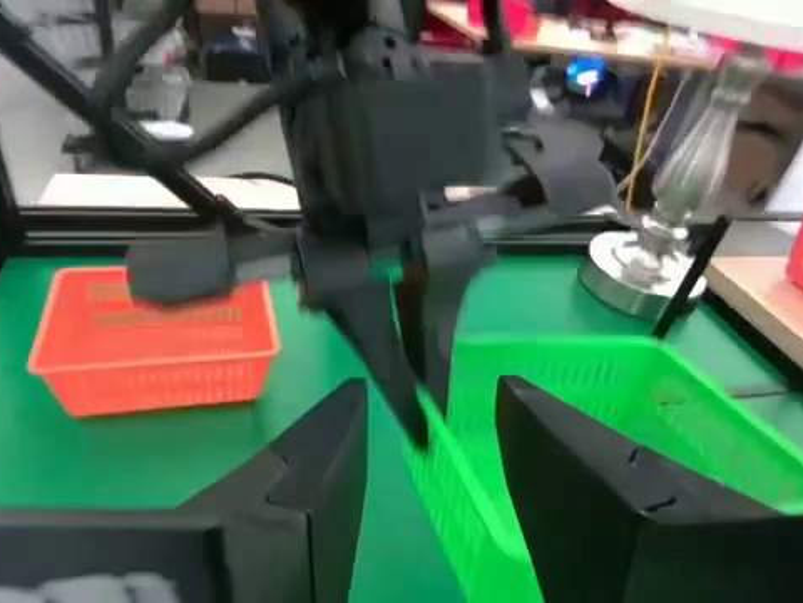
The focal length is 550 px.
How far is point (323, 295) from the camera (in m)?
0.191
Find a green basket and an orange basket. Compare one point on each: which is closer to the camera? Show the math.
Green basket: pixel (623, 377), depth ≈ 29.8 cm
Orange basket: pixel (214, 362), depth ≈ 36.5 cm
Compare the depths: 29.8 < 36.5
Answer: green basket
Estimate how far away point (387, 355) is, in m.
0.200
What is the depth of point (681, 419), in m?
0.279
